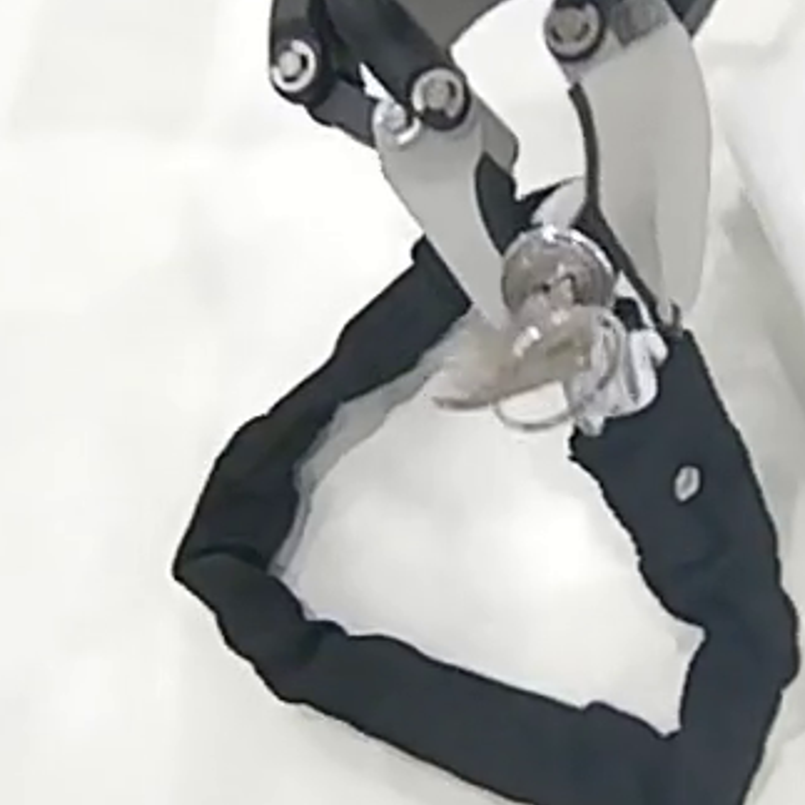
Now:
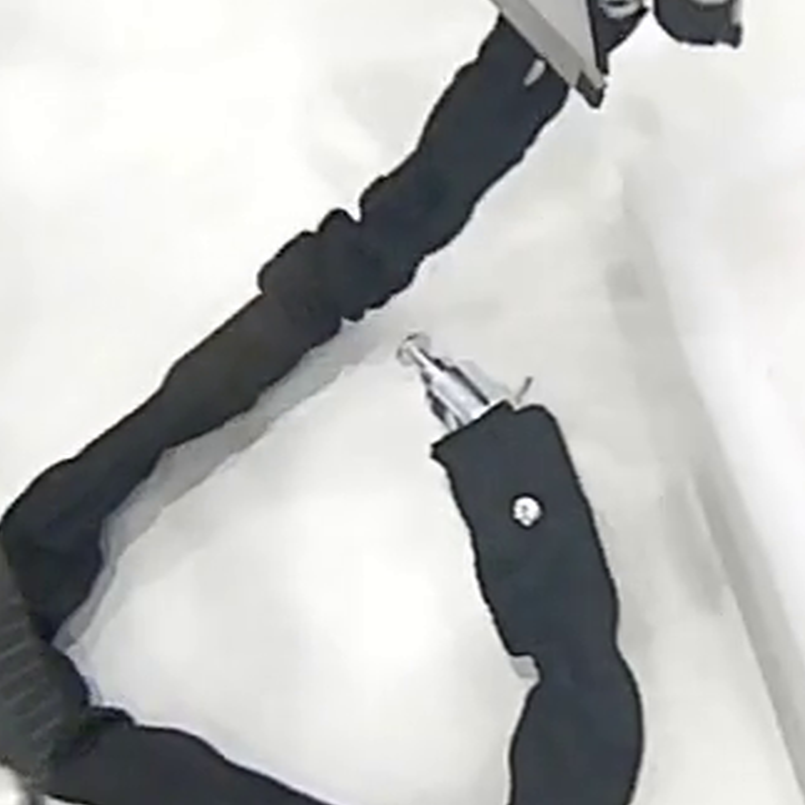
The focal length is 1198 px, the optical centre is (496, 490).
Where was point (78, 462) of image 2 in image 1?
[269, 418]
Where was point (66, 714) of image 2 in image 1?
[287, 627]
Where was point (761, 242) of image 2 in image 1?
out of view
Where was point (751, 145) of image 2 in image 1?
out of view
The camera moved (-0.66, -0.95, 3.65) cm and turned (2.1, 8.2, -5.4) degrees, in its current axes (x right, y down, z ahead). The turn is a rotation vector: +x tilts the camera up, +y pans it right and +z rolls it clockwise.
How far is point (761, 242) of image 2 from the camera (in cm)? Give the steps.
Match in image 1: out of view, so can't triangulate
Depth by eye ~ 27.9 cm
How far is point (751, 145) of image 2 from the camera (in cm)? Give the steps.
Match in image 1: out of view, so can't triangulate
Depth by eye ~ 28.8 cm
